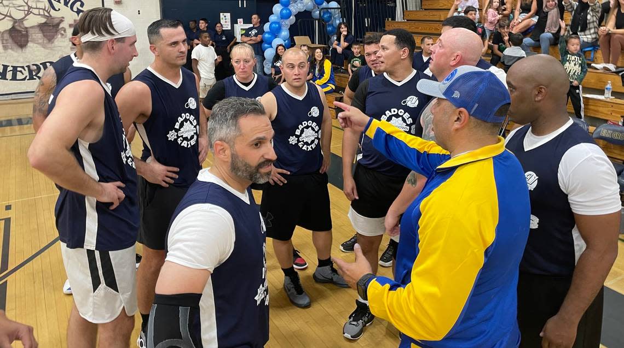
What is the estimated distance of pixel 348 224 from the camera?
5.13m

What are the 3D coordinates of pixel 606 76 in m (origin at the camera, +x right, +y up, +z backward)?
(4.61, 1.53, -7.38)

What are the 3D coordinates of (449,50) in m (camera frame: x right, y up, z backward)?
(0.78, 0.71, -2.69)

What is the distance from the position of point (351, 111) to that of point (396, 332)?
176cm

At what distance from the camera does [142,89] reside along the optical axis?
2996mm

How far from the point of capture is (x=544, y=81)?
1958 mm

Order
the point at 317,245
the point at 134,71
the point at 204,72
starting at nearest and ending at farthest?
the point at 317,245, the point at 204,72, the point at 134,71

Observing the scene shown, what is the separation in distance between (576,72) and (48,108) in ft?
23.0

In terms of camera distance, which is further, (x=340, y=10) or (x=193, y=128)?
(x=340, y=10)

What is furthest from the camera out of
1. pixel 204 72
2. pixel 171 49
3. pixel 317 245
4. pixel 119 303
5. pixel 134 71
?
pixel 134 71

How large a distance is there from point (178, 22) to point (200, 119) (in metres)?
0.75

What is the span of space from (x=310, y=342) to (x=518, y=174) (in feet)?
6.99

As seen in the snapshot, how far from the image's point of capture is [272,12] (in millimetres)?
15258

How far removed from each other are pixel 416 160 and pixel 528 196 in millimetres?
680

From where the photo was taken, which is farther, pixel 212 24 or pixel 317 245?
pixel 212 24

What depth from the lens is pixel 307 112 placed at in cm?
358

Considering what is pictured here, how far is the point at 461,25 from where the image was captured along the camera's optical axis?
3686 millimetres

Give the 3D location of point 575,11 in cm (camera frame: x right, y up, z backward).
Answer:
(452, 280, -811)

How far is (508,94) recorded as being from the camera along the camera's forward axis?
5.30 feet

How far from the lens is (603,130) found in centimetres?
583

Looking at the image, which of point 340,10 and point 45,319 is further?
point 340,10

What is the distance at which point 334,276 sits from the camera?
398 centimetres

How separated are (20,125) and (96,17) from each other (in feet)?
29.2
